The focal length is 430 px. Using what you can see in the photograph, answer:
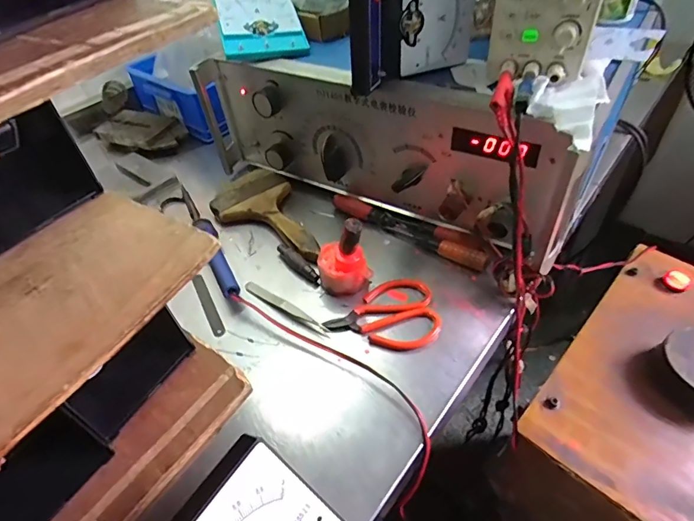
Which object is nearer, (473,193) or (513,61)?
(513,61)

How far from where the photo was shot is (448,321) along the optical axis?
41.0 cm

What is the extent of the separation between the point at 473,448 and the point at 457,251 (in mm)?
841

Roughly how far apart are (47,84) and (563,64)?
37.1 cm

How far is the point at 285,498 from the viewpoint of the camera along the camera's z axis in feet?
0.811

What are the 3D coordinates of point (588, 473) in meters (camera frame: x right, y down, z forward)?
(0.229, 0.202, 0.407)

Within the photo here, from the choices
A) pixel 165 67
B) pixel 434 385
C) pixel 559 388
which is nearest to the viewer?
pixel 434 385

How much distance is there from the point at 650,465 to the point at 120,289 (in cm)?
48.8

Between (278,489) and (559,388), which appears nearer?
(278,489)

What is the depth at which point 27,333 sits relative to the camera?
244 millimetres

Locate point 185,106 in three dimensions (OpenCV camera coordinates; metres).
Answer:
(-0.250, -0.238, 0.665)

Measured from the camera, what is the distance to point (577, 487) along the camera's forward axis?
41.6cm

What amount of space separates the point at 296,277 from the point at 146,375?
17.6 centimetres

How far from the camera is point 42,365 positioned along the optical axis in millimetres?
229

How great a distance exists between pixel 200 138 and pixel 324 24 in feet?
0.916

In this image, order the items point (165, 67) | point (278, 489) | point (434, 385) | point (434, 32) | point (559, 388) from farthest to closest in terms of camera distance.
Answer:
point (165, 67) > point (559, 388) > point (434, 32) > point (434, 385) > point (278, 489)

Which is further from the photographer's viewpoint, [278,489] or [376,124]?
[376,124]

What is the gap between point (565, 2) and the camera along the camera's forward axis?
1.061 ft

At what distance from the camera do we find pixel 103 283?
0.872 feet

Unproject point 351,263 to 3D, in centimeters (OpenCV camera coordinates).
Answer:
(0.4, 0.3, 41.4)

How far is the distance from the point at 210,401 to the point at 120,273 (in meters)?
0.142

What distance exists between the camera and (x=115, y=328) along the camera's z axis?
0.245 m

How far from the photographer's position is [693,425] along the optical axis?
0.437m
